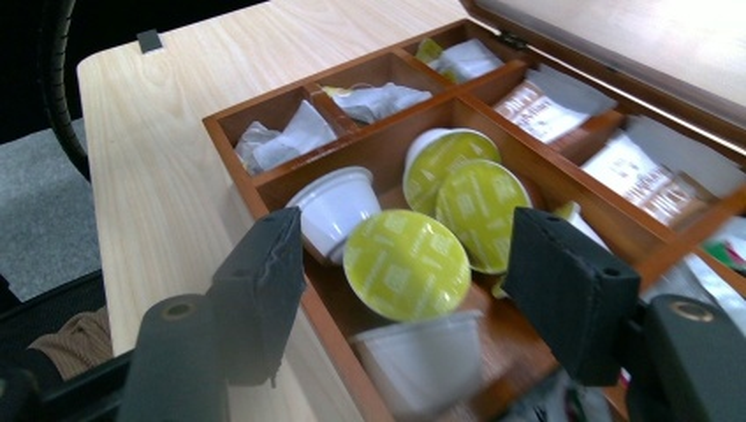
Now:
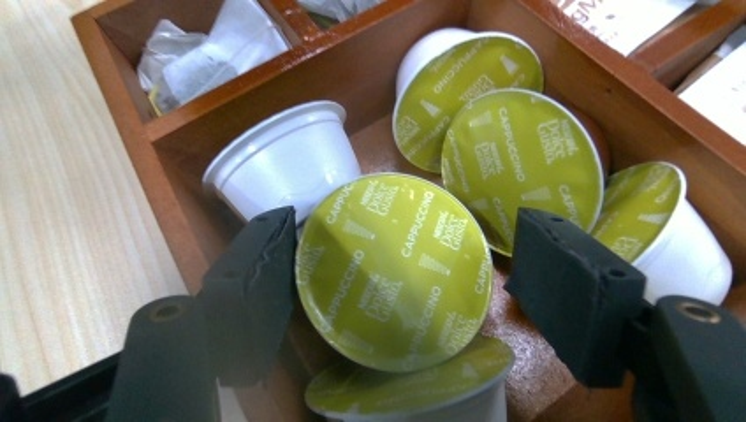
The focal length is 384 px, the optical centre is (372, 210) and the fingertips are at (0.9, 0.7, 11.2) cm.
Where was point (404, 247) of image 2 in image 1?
[411, 251]
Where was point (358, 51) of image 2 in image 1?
[381, 140]
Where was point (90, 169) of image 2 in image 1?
[184, 219]
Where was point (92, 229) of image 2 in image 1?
[184, 257]
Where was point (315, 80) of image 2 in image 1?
[354, 156]
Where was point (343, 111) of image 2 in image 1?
[371, 175]
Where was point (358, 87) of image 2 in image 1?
[381, 162]
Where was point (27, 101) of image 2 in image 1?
[140, 173]
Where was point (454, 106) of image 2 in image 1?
[443, 174]
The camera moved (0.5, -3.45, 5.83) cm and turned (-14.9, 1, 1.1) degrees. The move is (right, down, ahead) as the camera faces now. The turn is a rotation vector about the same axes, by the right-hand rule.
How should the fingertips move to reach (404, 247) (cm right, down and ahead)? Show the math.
In image 1: (411, 251)
Lens distortion: small
Without the rotation = (411, 251) rotated by (14.9, -1, -1.1) degrees = (404, 150)
Shift in y = 150 - 247 = -97 px
Pixels from centre = 150 - 210 = -60 px
Depth = (focal length · move down - pixels from centre · move ahead) / shift = (384 · (-3.45) - (-60) · 5.83) / (-97) = (-1324.8 - (-349.8)) / (-97) = -975 / (-97) = 10.1 cm
Right of the camera = (x - centre x) · depth / focal length = (404 - 372) · 10.1 / 384 = 0.8 cm
Down from the camera = (y - centre y) · depth / focal length = (247 - 210) · 10.1 / 384 = 1.0 cm
Offset = (right, down, depth) - fingertips = (0.8, 1.0, 10.1) - (0.9, 0.7, 11.2) = (-0.1, 0.3, -1.1) cm
Is that point where the fingertips would close? yes
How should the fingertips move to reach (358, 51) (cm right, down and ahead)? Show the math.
In image 1: (381, 140)
Lens distortion: small
Without the rotation = (381, 140) rotated by (14.9, -1, -1.1) degrees = (372, 29)
Shift in y = 29 - 51 = -22 px
Pixels from centre = 29 - 210 = -181 px
Depth = (focal length · move down - pixels from centre · move ahead) / shift = (384 · (-3.45) - (-181) · 5.83) / (-22) = (-1324.8 - (-1055.23)) / (-22) = -269.57 / (-22) = 12.3 cm
Right of the camera = (x - centre x) · depth / focal length = (358 - 372) · 12.3 / 384 = -0.4 cm
Down from the camera = (y - centre y) · depth / focal length = (51 - 210) · 12.3 / 384 = -5.1 cm
Offset = (right, down, depth) - fingertips = (-0.4, -5.1, 12.3) - (0.9, 0.7, 11.2) = (-1.3, -5.8, 1.1) cm
Is that point where the fingertips would close? no
